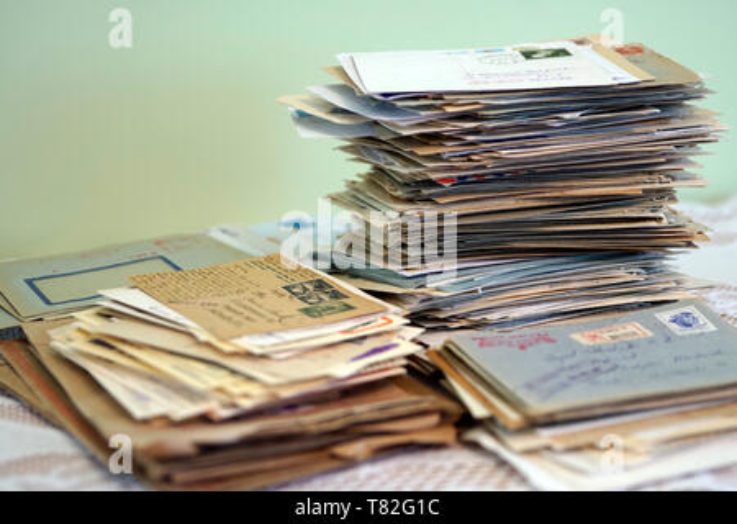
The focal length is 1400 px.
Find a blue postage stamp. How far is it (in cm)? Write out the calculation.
Location: (685, 321)
Endpoints: (655, 315), (713, 325)
Size in the image = sqrt((713 - 655)^2 + (325 - 315)^2) = 59 px
True size ≈ 2.6 cm
Depth = focal length * true size / size in the image = 1400 * 2.6 / 59 = 61.7 cm
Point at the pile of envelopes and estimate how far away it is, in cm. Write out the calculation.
Location: (513, 179)
Endpoints: (300, 133), (703, 182)
Size in the image = sqrt((703 - 300)^2 + (182 - 133)^2) = 406 px
True size ≈ 19.4 cm
Depth = focal length * true size / size in the image = 1400 * 19.4 / 406 = 66.9 cm
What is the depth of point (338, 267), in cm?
70.3
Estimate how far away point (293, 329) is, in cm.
58.0
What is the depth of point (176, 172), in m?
0.836
